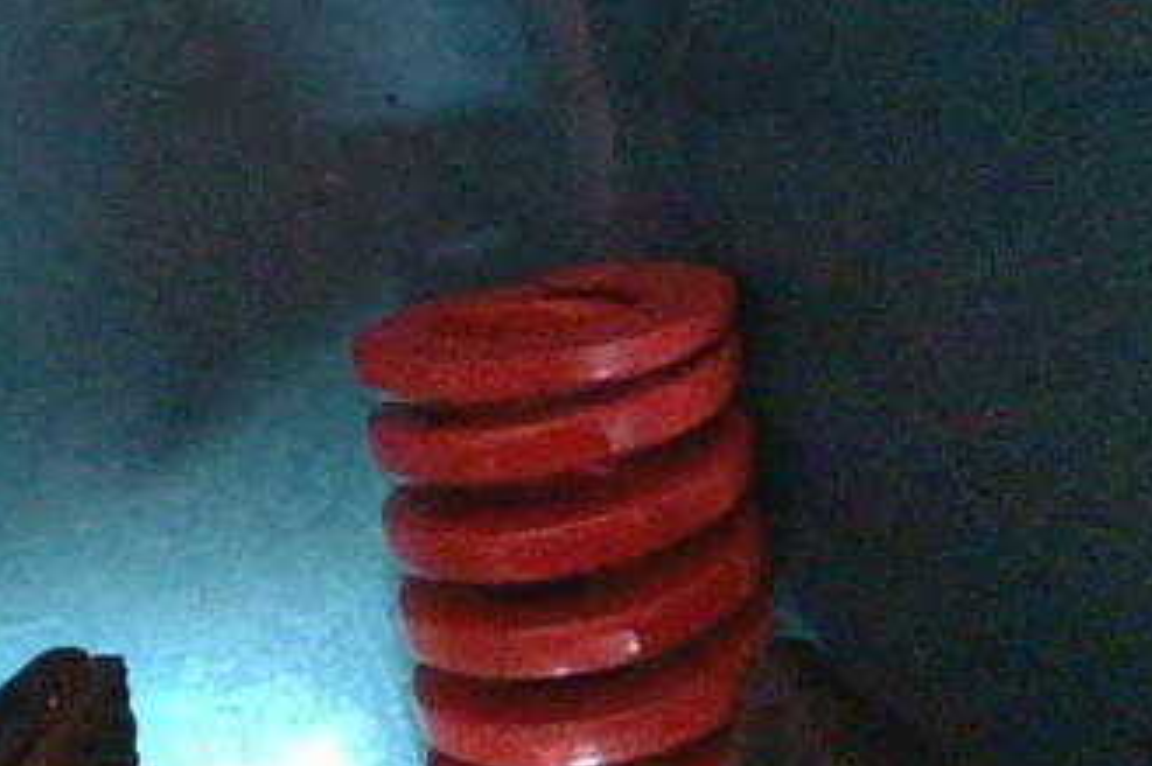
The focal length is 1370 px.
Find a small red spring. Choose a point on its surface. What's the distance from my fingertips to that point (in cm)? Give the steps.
Where the fingertips would meet: at (439, 710), depth ≈ 9.6 cm
Small red spring: at (572, 529), depth ≈ 9.4 cm
Forward = object depth − fingertip depth = 9.4 − 9.6 = -0.2 cm
Right of the fingertips ≈ 0.9 cm
Down from the fingertips ≈ -1.3 cm
Straight-line distance = √(forward² + right² + down²) = √((-0.2)² + 0.9² + (-1.3)²) = 1.6 cm
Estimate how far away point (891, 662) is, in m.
0.09
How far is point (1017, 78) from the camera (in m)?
0.07
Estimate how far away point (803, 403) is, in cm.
9.9
